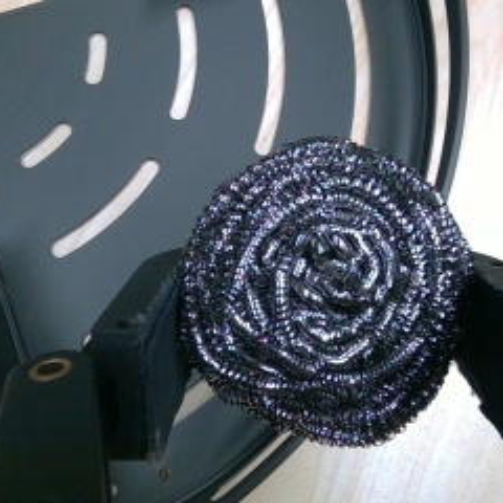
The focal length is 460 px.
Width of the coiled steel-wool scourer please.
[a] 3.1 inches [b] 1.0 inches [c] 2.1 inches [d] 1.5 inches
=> c
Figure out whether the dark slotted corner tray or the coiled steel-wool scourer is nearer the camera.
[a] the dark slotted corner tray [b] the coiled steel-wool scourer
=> b
